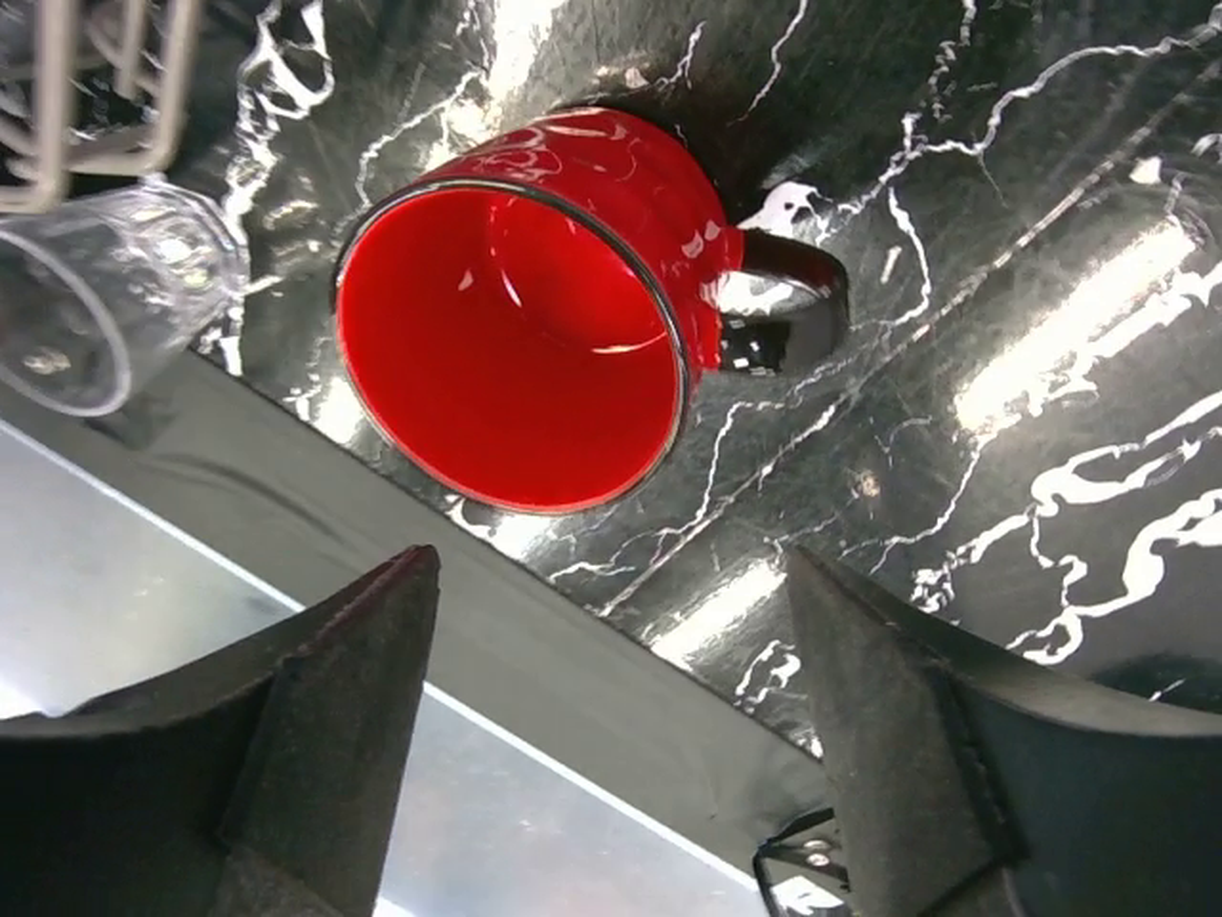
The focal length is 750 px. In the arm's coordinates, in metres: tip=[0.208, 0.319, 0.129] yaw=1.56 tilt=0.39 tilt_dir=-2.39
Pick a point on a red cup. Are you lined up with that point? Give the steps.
Red cup: at (531, 325)
Where the gripper would land: (651, 465)
Offset right in the image ≈ -0.059 m
Offset up in the image ≈ -0.002 m
Image right, in the arm's axes = (cos(yaw), sin(yaw)) = (cos(1.56), sin(1.56)) = (0.011, 1.000)
Image up, in the arm's axes = (-sin(yaw), cos(yaw)) = (-1.000, 0.011)
Move = offset right × image right + offset up × image up = -0.059 × (0.011, 1.000) + (-0.002) × (-1.000, 0.011) = (0.001, -0.059) m
Goal = tip + move = (0.208, 0.319) + (0.001, -0.059) = (0.209, 0.260) m
Distance to move = √(0.001² + (-0.059)²) = 0.059 m
Lined up (within 0.02 m)? 0.059 ≥ 0.02, so no
